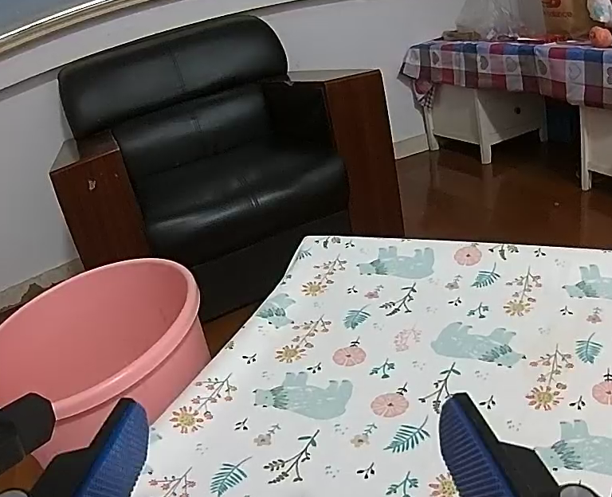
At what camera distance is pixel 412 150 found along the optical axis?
7.689ft

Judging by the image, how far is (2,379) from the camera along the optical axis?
0.386 meters

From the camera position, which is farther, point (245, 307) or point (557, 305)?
point (245, 307)

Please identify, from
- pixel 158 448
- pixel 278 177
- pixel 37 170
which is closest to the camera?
pixel 158 448

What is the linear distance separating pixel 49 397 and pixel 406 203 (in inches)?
61.47

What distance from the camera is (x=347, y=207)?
1.379 meters

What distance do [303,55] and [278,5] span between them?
0.780 ft

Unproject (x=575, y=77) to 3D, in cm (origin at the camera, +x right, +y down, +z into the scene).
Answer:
(90.6, -58.6, 140.5)

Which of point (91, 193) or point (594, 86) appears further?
point (594, 86)

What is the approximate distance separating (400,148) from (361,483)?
7.216ft

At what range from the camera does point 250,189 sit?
4.162ft

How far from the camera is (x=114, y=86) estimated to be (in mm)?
1510

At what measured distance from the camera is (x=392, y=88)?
2181mm

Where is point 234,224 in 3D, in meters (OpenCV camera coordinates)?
(-0.179, -0.062, 1.229)

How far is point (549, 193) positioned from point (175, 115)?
1352 mm

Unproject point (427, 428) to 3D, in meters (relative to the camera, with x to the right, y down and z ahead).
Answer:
(0.072, 0.105, 0.269)

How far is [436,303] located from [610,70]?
54.57 inches

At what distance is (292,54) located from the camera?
192.6 centimetres

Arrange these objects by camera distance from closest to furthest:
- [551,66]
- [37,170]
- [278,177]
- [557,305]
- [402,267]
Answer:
[557,305] < [402,267] < [278,177] < [551,66] < [37,170]

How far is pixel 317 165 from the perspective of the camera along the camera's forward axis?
1.318 meters

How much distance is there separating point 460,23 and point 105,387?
7.259 feet

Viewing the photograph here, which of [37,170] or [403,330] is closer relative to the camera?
[403,330]

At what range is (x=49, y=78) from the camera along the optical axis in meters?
1.551
